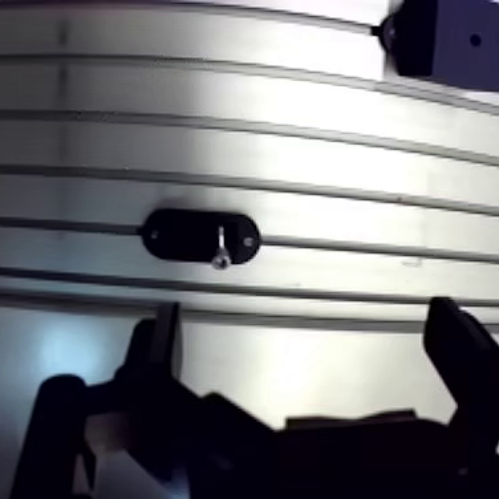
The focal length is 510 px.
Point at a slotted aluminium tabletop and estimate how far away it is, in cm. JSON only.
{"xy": [41, 145], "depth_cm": 42.5}
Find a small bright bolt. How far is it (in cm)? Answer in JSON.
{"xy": [220, 248], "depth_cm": 41.5}
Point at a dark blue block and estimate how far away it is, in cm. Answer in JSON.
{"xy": [427, 48], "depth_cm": 35.1}
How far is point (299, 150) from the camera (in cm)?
43.4
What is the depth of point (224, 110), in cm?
42.1
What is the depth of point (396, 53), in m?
0.401
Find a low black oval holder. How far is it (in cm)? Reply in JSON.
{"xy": [182, 235], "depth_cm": 44.4}
